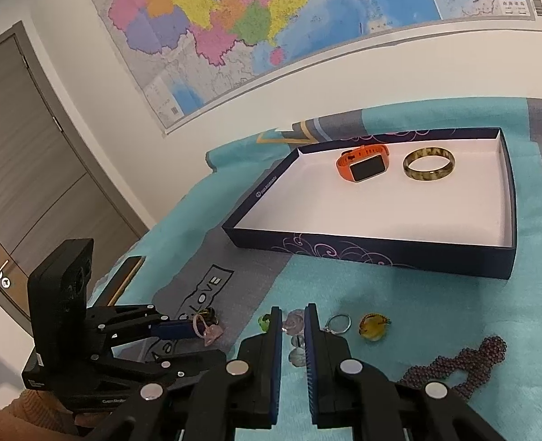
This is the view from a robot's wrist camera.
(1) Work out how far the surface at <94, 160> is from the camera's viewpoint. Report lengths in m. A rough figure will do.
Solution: 1.25
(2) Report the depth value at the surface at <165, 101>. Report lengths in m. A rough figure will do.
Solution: 0.69
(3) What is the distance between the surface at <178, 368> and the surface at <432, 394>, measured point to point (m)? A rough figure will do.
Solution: 0.17
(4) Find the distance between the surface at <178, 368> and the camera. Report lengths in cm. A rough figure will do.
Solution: 17
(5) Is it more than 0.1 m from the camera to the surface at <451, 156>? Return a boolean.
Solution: True
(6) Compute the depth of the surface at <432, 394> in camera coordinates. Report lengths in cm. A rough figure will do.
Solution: 5
